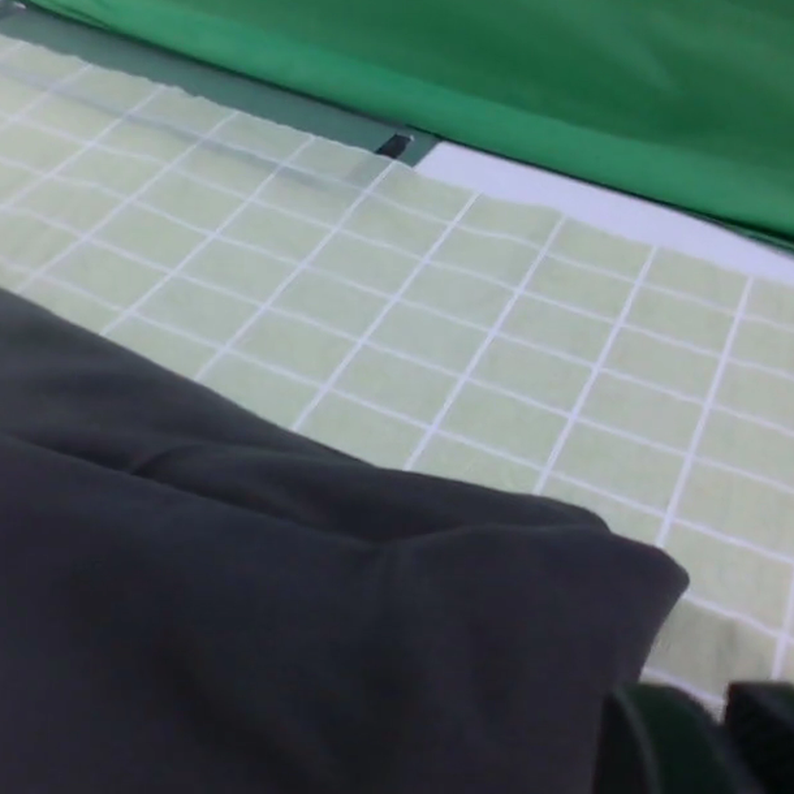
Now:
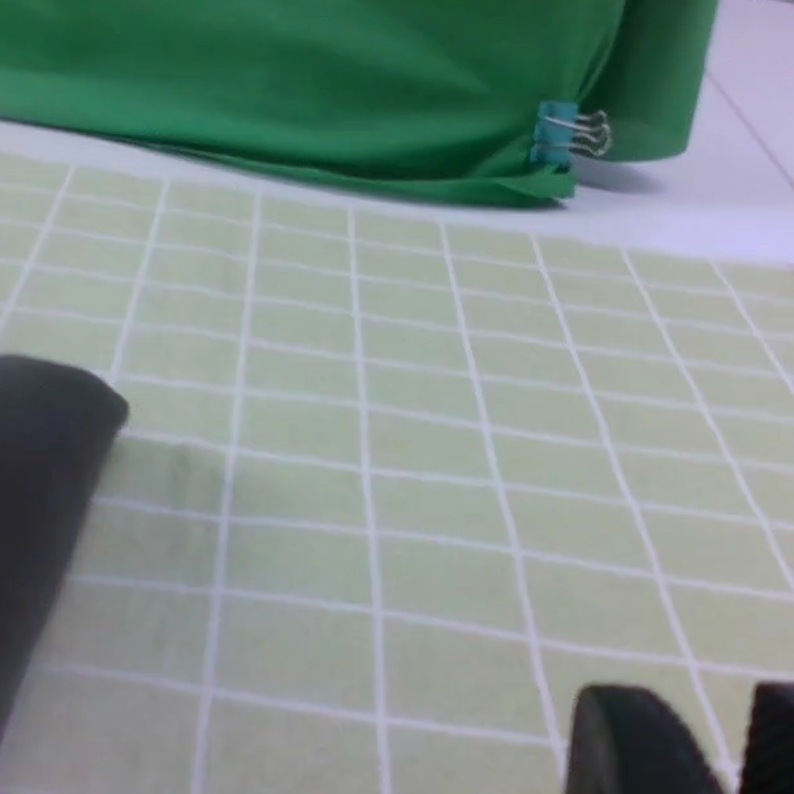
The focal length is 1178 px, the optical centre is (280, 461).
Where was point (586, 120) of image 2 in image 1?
out of view
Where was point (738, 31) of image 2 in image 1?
out of view
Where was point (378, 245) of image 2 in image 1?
out of view
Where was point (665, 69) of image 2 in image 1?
out of view
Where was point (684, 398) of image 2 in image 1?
out of view
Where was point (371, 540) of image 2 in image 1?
out of view
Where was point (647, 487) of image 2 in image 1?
out of view
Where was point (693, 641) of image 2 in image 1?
out of view
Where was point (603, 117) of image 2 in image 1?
out of view
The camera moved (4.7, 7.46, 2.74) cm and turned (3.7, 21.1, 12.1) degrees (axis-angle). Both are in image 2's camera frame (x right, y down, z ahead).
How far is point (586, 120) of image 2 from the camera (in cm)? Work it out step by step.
In image 1: out of view, so can't triangulate
Estimated depth ≈ 68.8 cm
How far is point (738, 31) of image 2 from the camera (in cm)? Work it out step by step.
In image 1: out of view, so can't triangulate
Estimated depth ≈ 114.1 cm
